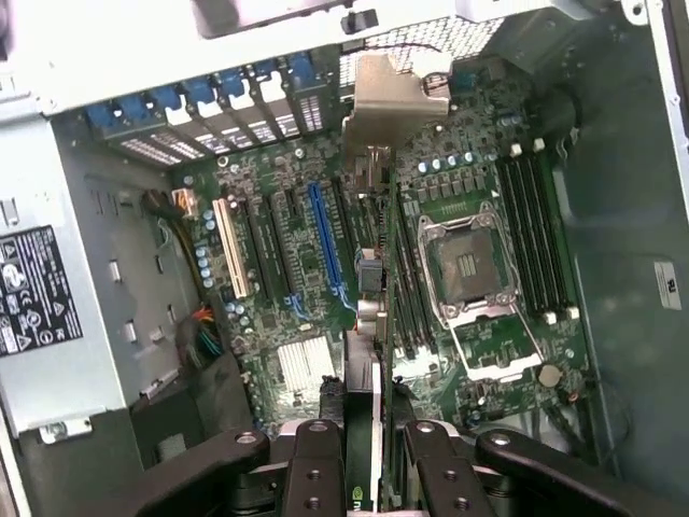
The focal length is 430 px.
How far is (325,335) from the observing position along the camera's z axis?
1.235ft

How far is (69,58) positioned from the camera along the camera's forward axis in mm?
379

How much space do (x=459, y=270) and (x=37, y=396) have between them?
313 mm

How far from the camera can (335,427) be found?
10.6cm

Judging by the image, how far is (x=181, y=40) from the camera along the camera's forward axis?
0.380 m

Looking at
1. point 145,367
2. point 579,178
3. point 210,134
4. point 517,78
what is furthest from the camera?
point 517,78

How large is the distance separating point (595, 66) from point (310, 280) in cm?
26.3

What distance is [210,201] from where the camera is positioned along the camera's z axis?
37.2 centimetres

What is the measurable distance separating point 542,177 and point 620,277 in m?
0.109

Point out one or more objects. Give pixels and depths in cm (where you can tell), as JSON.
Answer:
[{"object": "green motherboard", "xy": [291, 269], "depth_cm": 37.3}, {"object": "square steel processor socket", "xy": [468, 265], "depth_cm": 37.4}, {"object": "silver metal end bracket", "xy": [399, 96]}]

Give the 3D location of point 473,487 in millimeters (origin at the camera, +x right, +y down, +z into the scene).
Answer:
(24, 42, 79)

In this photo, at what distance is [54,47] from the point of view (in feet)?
1.242

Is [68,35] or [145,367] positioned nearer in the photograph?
[145,367]

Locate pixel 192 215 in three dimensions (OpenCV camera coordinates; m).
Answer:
(-0.127, -0.040, 0.356)

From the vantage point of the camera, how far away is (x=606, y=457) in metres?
0.379

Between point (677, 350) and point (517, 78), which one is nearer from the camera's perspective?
point (677, 350)

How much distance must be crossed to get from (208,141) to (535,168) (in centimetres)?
27.5

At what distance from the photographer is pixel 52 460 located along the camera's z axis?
0.765 ft
